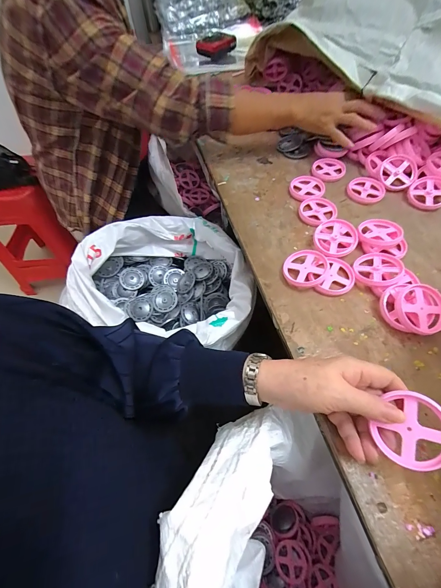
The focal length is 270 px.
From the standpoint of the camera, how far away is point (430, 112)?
0.48 m

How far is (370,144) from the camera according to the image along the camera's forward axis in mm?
538

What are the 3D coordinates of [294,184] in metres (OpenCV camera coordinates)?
(0.145, -0.214, 0.520)

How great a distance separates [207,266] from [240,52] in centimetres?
93.5

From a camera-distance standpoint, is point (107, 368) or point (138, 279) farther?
point (138, 279)

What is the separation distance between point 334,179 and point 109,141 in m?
0.54

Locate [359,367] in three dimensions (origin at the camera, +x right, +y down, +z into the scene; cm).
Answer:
(13.6, 7.1, 26.0)

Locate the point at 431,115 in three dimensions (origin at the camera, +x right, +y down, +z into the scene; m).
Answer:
(0.382, -0.323, 0.482)

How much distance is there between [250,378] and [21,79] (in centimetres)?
70.7

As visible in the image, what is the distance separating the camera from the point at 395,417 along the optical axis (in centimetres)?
23.9

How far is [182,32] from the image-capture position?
3.047 ft

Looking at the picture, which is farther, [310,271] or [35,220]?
[35,220]

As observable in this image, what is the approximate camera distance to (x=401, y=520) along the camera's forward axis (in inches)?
9.77

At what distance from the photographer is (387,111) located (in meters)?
0.54

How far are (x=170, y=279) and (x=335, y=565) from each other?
71.7cm

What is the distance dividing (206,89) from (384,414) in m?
0.56

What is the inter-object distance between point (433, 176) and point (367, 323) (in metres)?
0.34

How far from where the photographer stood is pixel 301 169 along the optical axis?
0.55m

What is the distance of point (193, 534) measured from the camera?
0.22 metres

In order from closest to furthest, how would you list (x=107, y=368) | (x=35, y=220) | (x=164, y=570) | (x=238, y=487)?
(x=164, y=570)
(x=238, y=487)
(x=107, y=368)
(x=35, y=220)

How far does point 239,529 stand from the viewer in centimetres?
22.1

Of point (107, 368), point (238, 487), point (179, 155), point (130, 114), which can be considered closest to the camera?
point (238, 487)

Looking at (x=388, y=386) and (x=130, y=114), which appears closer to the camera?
(x=388, y=386)
